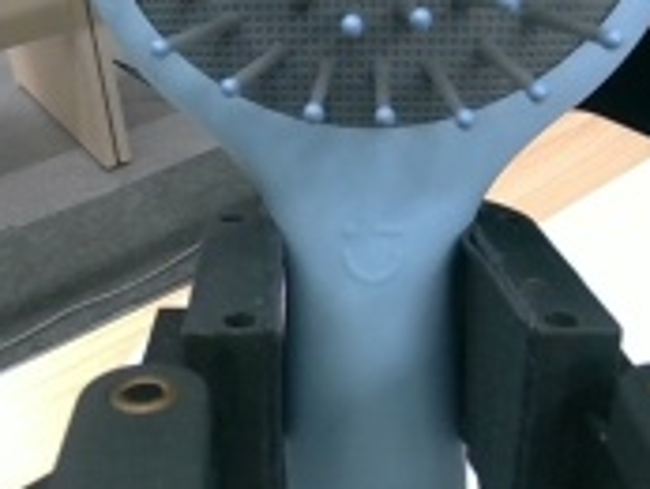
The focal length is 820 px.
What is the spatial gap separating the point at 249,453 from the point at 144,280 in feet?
4.736

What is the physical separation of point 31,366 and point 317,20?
0.357 meters

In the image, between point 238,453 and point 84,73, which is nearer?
point 238,453

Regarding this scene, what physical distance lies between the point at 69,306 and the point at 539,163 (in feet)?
3.589

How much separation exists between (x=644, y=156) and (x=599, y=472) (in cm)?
49.3

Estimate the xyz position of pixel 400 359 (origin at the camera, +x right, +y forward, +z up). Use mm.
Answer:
(9, 95, -13)

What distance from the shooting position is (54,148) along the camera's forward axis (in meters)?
1.850

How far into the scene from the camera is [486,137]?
0.292 ft

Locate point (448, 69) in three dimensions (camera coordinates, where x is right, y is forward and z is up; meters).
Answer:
(0.013, 0.086, 0.019)

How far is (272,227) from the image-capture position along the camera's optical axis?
10.1cm

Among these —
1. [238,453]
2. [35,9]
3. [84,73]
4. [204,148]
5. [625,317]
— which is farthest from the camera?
[204,148]

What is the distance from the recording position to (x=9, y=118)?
77.51 inches

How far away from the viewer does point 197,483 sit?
6.1 centimetres

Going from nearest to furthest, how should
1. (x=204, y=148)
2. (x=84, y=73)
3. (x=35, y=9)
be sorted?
(x=35, y=9), (x=84, y=73), (x=204, y=148)

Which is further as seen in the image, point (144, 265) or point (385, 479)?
point (144, 265)

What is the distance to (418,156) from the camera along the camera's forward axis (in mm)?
89

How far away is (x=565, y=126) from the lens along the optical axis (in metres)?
0.562

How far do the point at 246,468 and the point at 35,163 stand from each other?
184.9 centimetres

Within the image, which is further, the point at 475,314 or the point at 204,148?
the point at 204,148

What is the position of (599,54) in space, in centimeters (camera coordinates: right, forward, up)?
(2.9, 8.7, 2.0)

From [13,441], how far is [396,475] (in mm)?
310

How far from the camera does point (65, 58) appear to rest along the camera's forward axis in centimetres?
174.1

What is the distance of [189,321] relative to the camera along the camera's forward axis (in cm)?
7.9
